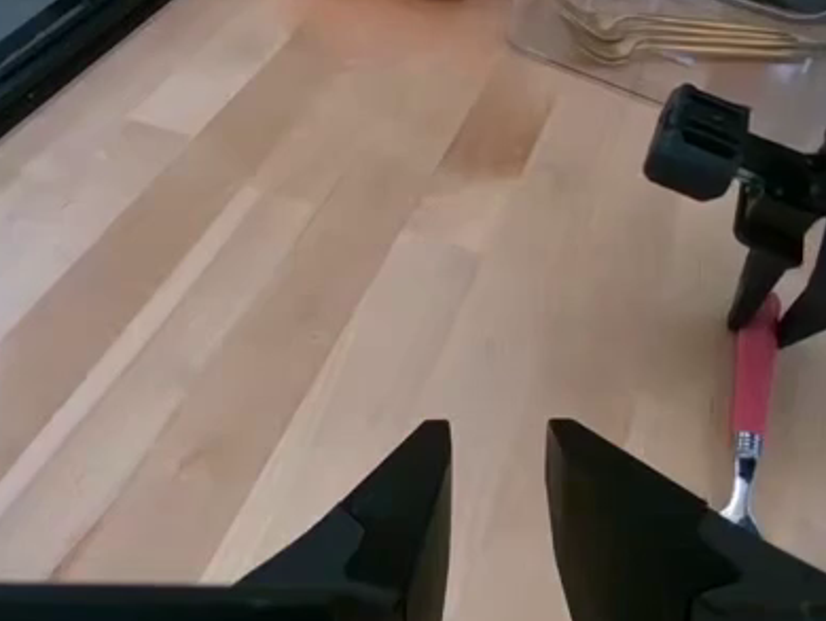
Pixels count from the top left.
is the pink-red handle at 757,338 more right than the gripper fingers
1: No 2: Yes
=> 2
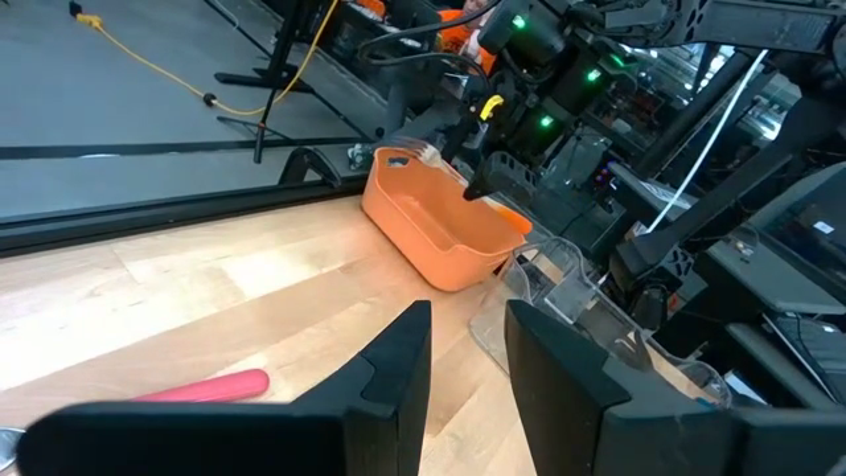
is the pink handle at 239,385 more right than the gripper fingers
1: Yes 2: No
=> 2
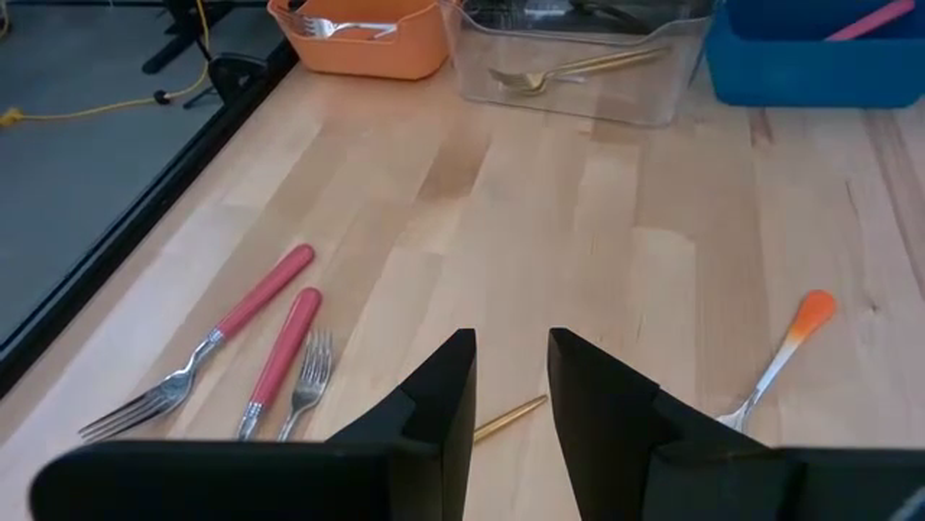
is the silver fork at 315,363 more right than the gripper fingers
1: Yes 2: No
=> 2
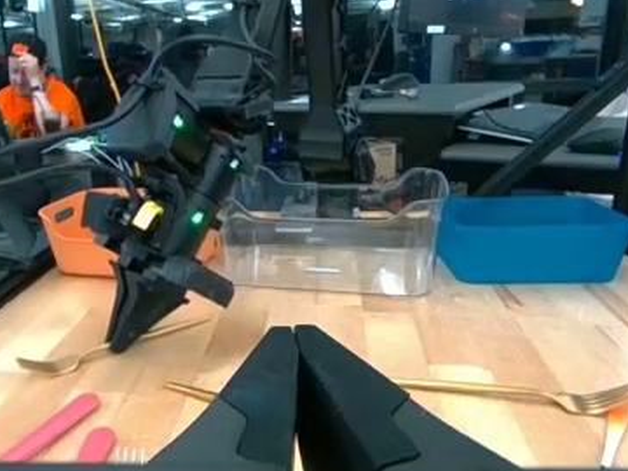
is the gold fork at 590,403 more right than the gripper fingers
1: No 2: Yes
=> 2
